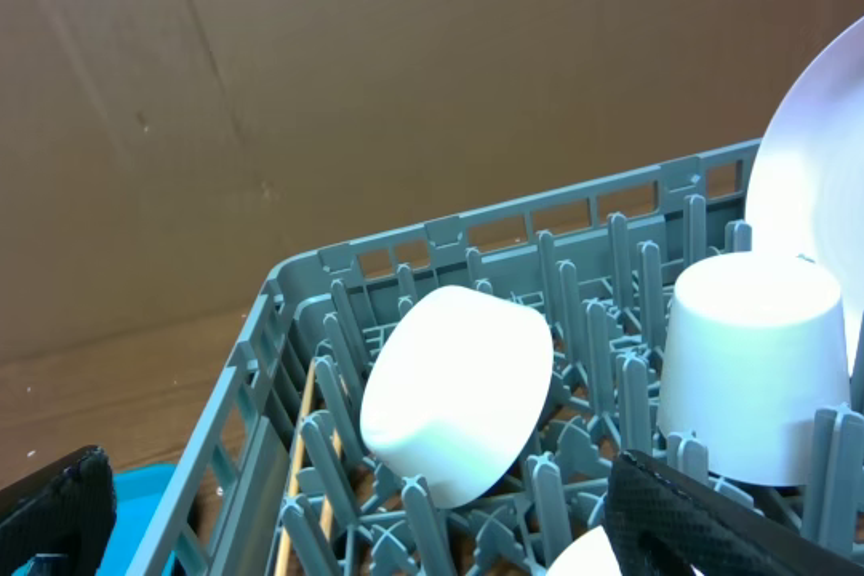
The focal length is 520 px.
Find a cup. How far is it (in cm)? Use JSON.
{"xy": [756, 346], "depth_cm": 20.4}
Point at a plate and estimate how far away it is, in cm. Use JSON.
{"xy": [808, 216], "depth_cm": 29.9}
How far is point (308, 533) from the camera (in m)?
0.215
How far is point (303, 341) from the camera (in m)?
0.452
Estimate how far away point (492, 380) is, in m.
0.229
